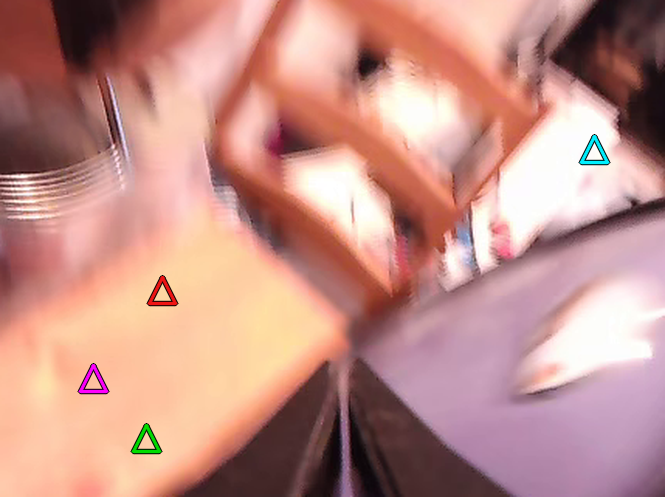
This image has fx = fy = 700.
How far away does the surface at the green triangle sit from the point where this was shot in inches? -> approx. 19.2 in
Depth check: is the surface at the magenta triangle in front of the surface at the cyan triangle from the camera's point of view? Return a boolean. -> true
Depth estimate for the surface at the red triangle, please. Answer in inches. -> approx. 22.7 in
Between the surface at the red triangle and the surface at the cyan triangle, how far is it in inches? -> approx. 77.5 in
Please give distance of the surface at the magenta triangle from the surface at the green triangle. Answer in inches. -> approx. 2.3 in
